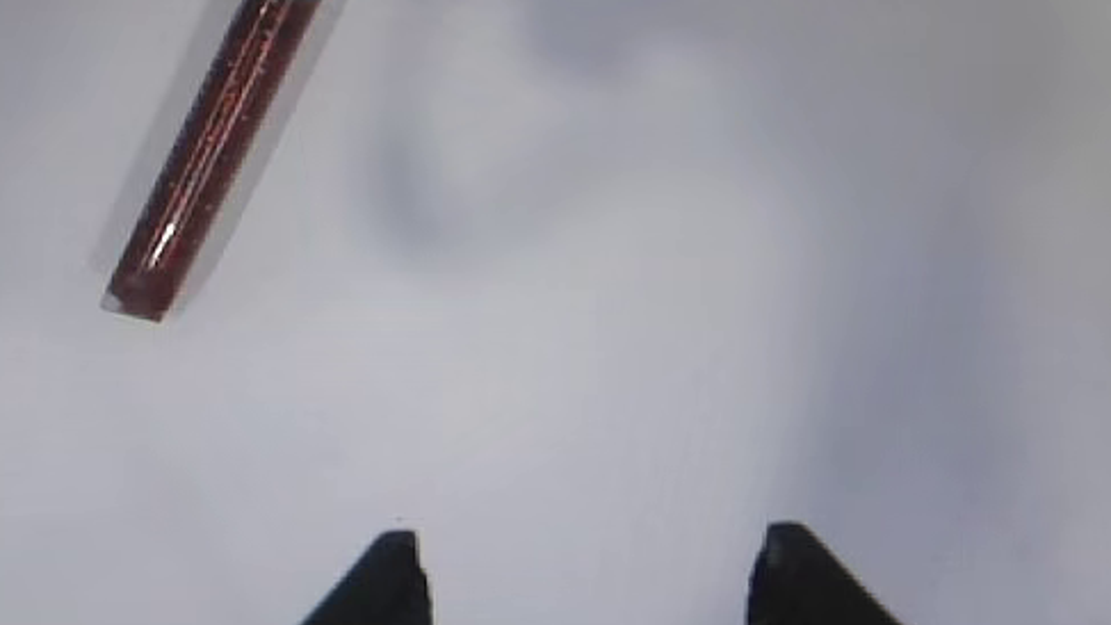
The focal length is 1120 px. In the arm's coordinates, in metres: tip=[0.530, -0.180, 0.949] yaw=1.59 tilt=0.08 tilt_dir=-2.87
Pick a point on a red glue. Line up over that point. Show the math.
Red glue: at (242, 94)
Where the gripper would land: (583, 210)
Error right in the image ≈ -0.075 m
Error up in the image ≈ 0.028 m
Image right, in the arm's axes = (cos(yaw), sin(yaw)) = (cos(1.59), sin(1.59)) = (-0.019, 1.000)
Image up, in the arm's axes = (-sin(yaw), cos(yaw)) = (-1.000, -0.019)
Move = error right · image right + error up · image up = -0.075 · (-0.019, 1.000) + 0.028 · (-1.000, -0.019) = (-0.027, -0.076) m
Goal = tip + move = (0.530, -0.180) + (-0.027, -0.076) = (0.503, -0.256) m
Length of the move = √((-0.027)² + (-0.076)²) = 0.081 m
Lined up before the move (within 0.02 m)? 0.081 ≥ 0.02, so no
